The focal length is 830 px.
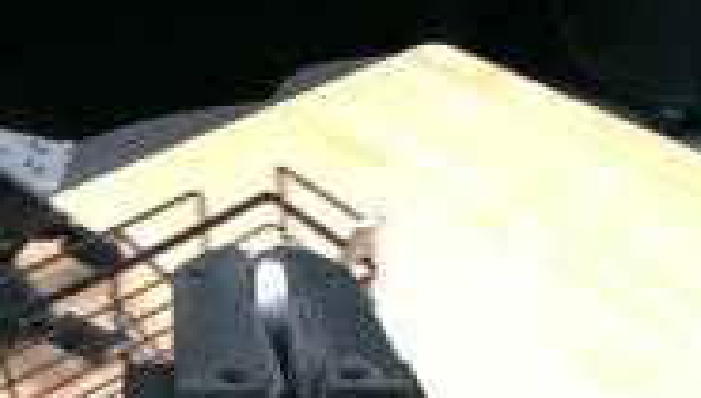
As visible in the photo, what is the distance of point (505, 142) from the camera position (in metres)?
0.681

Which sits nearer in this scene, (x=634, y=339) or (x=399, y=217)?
(x=634, y=339)

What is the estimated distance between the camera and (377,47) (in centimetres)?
194.0

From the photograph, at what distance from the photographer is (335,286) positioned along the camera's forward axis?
9.9cm

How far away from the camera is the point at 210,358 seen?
0.081 meters

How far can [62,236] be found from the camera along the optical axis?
521mm

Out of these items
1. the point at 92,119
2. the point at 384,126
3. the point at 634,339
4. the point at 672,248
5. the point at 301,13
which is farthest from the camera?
the point at 301,13

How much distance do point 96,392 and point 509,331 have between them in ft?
0.806

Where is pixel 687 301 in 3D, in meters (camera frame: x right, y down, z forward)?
(0.197, 0.063, 0.536)

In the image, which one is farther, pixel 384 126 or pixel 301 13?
pixel 301 13

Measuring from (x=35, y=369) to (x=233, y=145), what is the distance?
27.1 centimetres

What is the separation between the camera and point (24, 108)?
159.4 cm

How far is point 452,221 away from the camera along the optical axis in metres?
0.598

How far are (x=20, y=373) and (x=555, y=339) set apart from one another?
316mm

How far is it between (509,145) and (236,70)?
1287 mm

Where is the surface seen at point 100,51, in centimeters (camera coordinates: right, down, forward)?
(-51.0, -30.4, 164.4)

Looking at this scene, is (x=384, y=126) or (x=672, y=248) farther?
(x=384, y=126)

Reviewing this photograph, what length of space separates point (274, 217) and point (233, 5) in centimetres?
128.0

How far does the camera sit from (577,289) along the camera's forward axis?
541mm

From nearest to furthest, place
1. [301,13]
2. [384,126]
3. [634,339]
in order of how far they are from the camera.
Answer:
[634,339] → [384,126] → [301,13]

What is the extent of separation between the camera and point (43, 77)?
1.591 m

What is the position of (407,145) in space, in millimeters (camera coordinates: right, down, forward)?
(41, -41, 678)

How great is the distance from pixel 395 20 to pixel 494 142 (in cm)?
123.8
